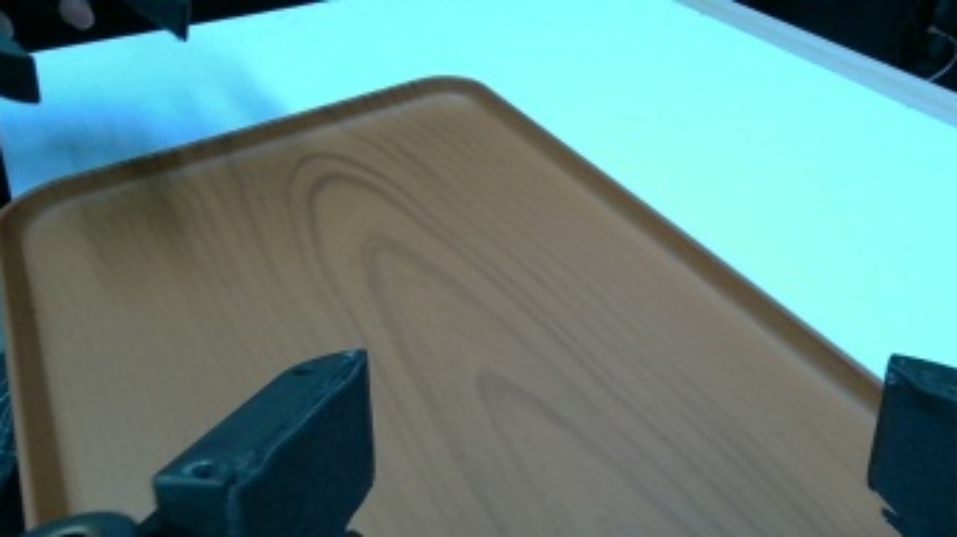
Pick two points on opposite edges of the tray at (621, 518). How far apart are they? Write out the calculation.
Actual size ≈ 32.6 cm
Edge pixels: (12, 371), (861, 371)
Size in the image = 861 − 12 = 849 px
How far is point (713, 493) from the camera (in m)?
0.207
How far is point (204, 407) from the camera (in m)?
0.232
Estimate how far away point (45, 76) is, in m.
0.422
